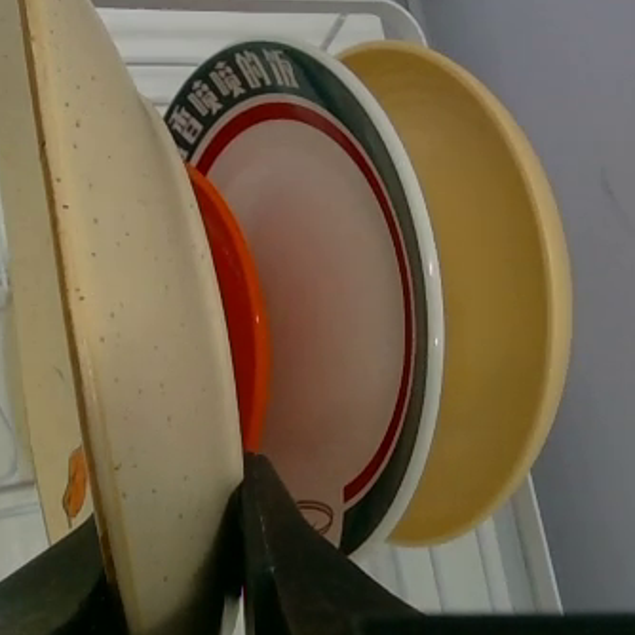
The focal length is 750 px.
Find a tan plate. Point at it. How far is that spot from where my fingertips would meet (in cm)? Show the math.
Where the fingertips would meet: pixel (205, 471), depth ≈ 14.9 cm
Tan plate: pixel (497, 221), depth ≈ 23.0 cm
Forward = object depth − fingertip depth = 23.0 − 14.9 = 8.1 cm
Right of the fingertips ≈ 8.7 cm
Down from the fingertips ≈ -6.6 cm
Straight-line distance = √(forward² + right² + down²) = √(8.1² + 8.7² + (-6.6)²) = 13.6 cm
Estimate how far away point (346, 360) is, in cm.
25.7
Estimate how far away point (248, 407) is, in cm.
24.8
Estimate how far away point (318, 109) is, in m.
0.25
